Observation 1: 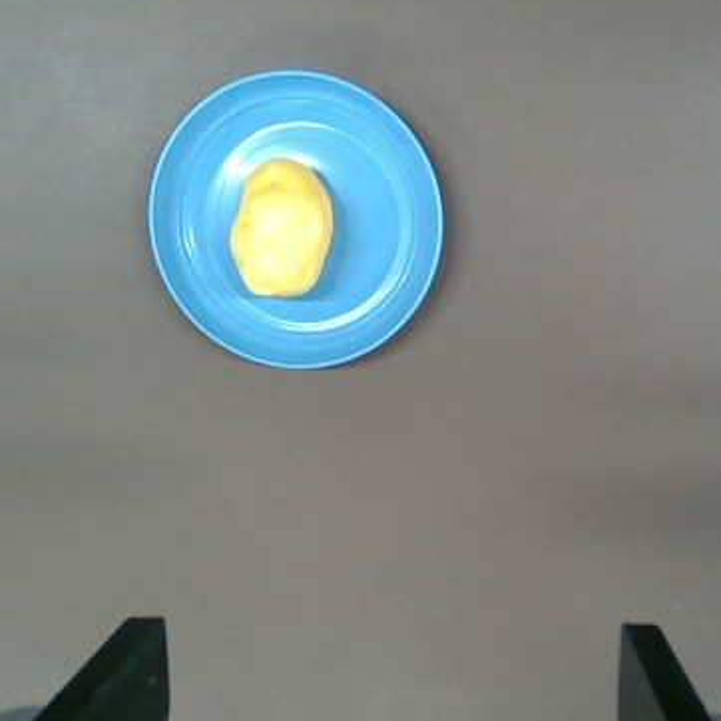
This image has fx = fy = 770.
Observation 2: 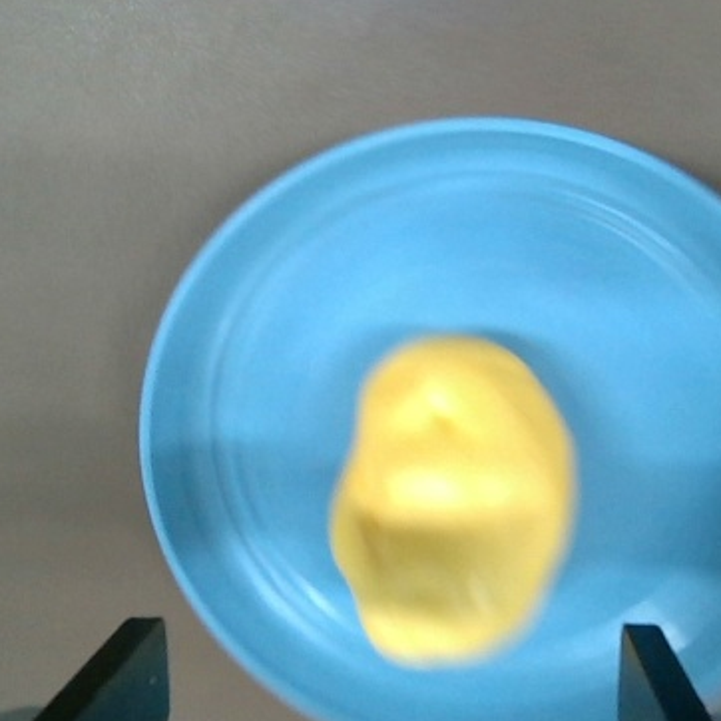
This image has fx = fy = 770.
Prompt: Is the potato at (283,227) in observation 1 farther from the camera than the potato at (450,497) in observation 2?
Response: yes

